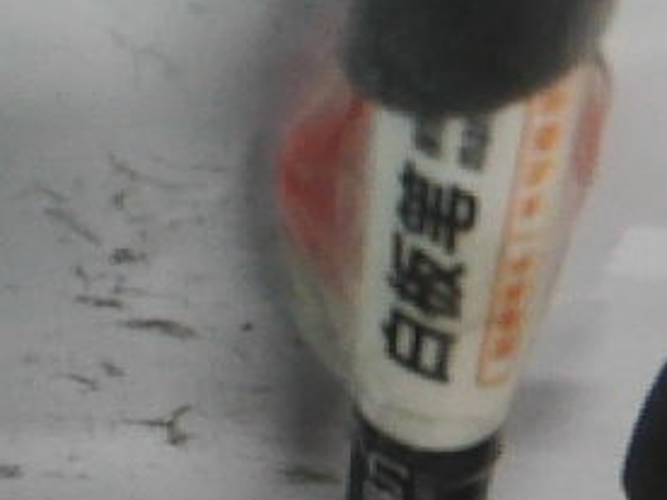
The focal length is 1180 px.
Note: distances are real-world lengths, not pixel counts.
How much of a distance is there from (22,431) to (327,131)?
0.065m

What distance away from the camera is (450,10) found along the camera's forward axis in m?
0.082

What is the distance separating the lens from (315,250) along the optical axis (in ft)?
0.360

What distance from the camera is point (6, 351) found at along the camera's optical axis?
13.7cm

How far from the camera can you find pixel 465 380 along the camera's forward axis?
0.340 feet

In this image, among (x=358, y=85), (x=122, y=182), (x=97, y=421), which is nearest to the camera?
(x=358, y=85)

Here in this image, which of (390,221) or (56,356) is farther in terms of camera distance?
(56,356)

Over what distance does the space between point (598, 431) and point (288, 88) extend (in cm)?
6.3

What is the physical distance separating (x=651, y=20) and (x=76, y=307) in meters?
0.068

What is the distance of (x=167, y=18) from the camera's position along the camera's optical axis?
0.110m

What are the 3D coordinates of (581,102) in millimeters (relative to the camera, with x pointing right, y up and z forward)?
(19, 11, 91)

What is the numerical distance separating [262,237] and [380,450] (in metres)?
0.028

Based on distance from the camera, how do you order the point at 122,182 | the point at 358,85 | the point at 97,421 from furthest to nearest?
1. the point at 97,421
2. the point at 122,182
3. the point at 358,85

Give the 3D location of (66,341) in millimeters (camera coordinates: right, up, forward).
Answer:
(-31, -11, 136)

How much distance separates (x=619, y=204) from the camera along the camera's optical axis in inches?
5.00

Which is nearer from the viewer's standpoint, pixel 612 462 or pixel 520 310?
pixel 520 310

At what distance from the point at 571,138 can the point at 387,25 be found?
0.017 m

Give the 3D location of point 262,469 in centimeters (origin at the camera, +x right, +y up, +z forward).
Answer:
(-0.9, -2.8, 15.2)

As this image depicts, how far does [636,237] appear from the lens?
0.426 ft

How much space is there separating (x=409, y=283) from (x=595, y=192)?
0.036 metres

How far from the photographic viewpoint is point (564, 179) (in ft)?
0.314

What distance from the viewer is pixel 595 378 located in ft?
0.470

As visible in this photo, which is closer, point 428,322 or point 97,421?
point 428,322
